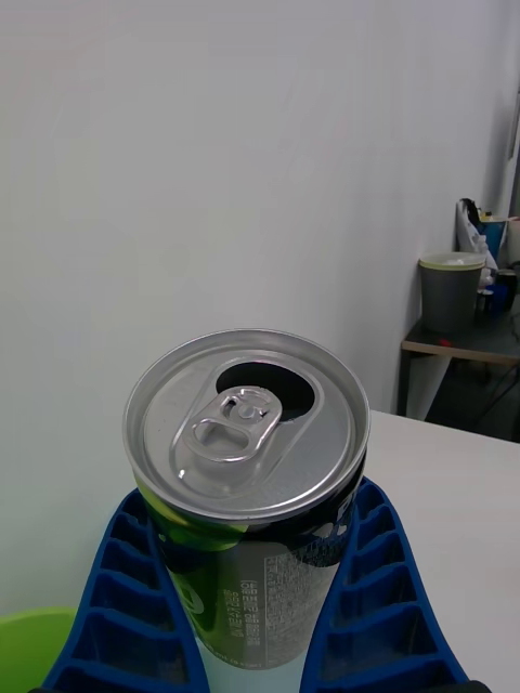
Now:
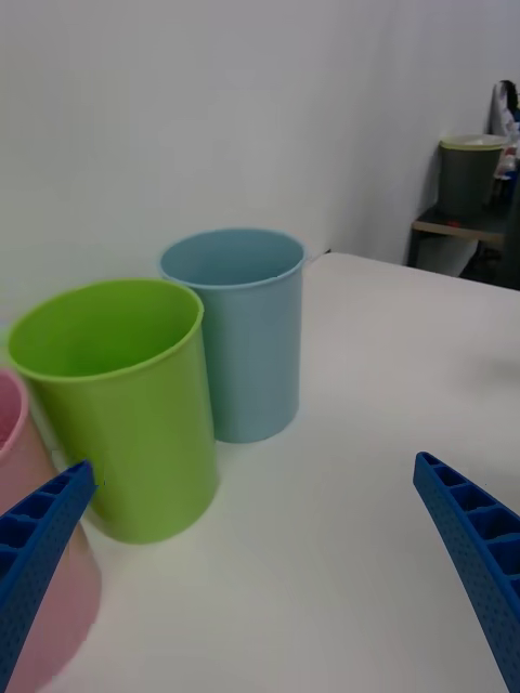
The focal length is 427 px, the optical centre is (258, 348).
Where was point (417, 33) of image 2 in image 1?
[392, 168]
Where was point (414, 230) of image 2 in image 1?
[404, 350]
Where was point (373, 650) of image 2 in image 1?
out of view
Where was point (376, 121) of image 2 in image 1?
[361, 255]
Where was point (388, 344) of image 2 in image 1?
[424, 558]
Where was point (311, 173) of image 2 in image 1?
[300, 323]
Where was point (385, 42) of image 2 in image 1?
[364, 181]
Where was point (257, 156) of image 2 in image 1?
[238, 320]
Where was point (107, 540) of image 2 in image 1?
out of view
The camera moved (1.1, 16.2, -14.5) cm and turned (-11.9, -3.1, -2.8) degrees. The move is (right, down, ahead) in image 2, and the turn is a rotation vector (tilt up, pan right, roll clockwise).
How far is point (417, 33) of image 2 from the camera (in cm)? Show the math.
In image 1: (392, 168)
Lens distortion: small
Corrected for the turn = (392, 168) rotated by (11.9, 3.1, 2.8) degrees = (448, 55)
Disparity in x = 448 − 417 = 31 px
Pixels from centre = 448 − 258 = 190 px
Depth = (focal length × move right − pixels from centre × move ahead) / disparity = (427 × 1.1 − 190 × (-14.5)) / 31 = (469.7 − (-2755)) / 31 = 3224.7 / 31 = 104.0 cm
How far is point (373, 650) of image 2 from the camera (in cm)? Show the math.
In image 1: out of view, so can't triangulate
Depth by eye ≈ 34.3 cm
